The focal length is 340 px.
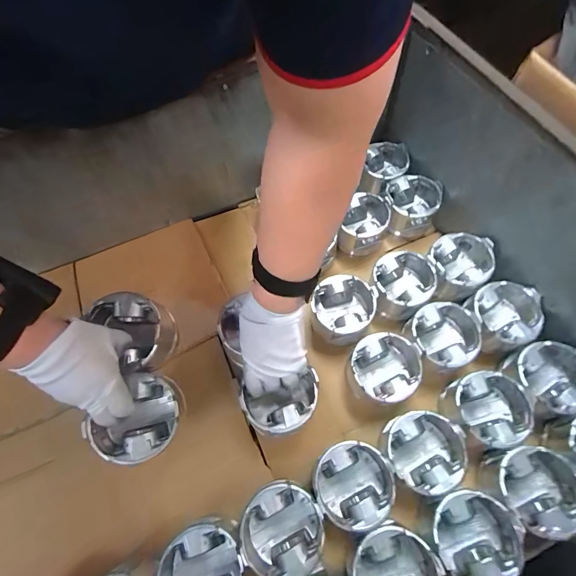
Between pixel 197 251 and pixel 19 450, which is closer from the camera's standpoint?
pixel 19 450

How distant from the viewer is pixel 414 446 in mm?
506

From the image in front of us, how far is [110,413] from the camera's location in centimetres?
38.5

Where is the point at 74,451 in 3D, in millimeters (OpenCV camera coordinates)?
(-344, 263, 553)

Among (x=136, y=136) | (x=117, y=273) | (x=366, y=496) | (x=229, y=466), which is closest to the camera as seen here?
(x=366, y=496)

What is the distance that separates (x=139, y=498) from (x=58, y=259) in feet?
1.441

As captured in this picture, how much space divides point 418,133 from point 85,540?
2.852ft

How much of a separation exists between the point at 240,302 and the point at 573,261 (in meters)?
0.456

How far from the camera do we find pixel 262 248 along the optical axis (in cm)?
34.8

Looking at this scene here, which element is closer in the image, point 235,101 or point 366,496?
point 366,496

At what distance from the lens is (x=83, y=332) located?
1.191ft

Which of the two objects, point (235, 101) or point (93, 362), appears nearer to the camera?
point (93, 362)

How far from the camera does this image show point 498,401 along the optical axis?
1.703 ft

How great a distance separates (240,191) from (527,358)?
58.5cm

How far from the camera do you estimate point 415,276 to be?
1.994 feet

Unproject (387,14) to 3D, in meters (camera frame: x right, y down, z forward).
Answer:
(0.056, -0.153, 0.193)

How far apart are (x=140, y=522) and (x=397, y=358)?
0.487m

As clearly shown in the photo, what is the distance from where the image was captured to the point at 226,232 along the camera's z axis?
73.0cm

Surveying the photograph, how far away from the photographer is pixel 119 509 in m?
0.548

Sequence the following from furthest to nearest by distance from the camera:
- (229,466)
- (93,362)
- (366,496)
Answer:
1. (229,466)
2. (366,496)
3. (93,362)

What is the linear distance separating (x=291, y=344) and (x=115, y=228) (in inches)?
17.74

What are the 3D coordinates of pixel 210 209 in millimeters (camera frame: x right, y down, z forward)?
(-167, -169, 736)

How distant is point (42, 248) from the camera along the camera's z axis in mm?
606
